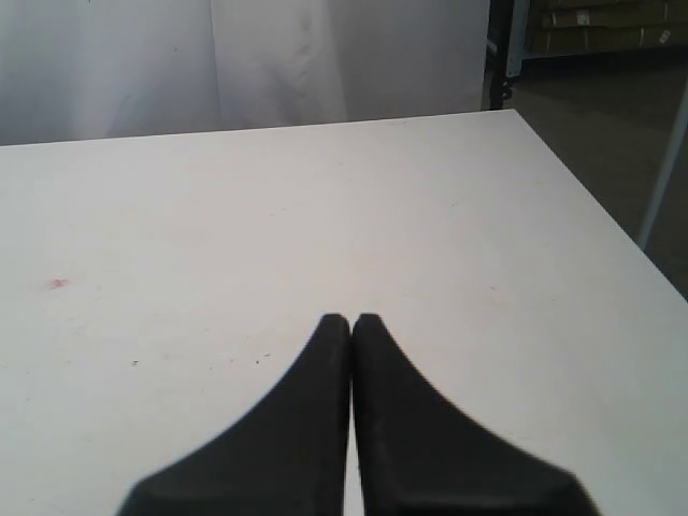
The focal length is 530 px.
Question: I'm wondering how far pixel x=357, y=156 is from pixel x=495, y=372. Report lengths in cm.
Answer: 33.2 centimeters

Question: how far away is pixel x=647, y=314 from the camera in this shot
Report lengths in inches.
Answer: 14.7 inches

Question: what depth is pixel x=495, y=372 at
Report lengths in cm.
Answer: 33.7 centimeters

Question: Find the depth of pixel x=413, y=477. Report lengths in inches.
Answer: 2.2 inches

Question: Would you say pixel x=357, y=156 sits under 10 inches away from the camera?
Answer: no

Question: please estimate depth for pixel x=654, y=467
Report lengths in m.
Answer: 0.280 meters

